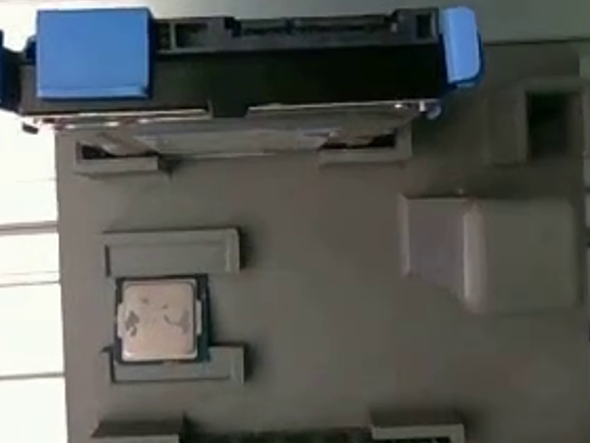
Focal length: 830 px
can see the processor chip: yes
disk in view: yes
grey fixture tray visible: yes
